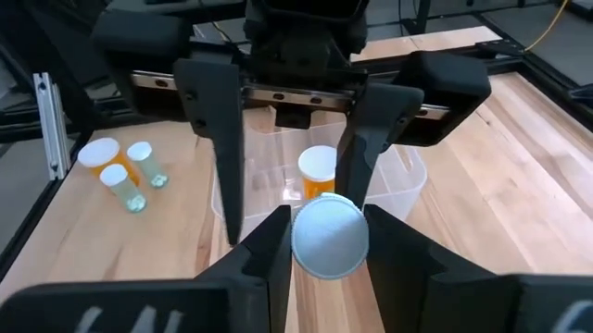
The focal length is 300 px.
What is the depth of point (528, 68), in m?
0.475
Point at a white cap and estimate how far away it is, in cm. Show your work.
Pixel: (330, 228)
Edges: (330, 193), (330, 278)
Span in the image = 278 − 193 = 85 px
True span ≈ 2.6 cm
Depth = focal length × true span ÷ span in the image = 300 × 2.6 ÷ 85 = 9.2 cm
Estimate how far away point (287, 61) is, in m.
0.145
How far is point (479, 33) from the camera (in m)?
0.585
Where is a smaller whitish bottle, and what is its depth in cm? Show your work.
Pixel: (141, 154)
Edges: (134, 143), (162, 186)
Span in the image = √((162 − 134)² + (186 − 143)²) = 51 px
True span ≈ 6.4 cm
Depth = focal length × true span ÷ span in the image = 300 × 6.4 ÷ 51 = 37.6 cm
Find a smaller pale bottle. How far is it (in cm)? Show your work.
Pixel: (114, 177)
Edges: (107, 167), (143, 208)
Span in the image = √((143 − 107)² + (208 − 167)²) = 55 px
True span ≈ 6.4 cm
Depth = focal length × true span ÷ span in the image = 300 × 6.4 ÷ 55 = 34.9 cm
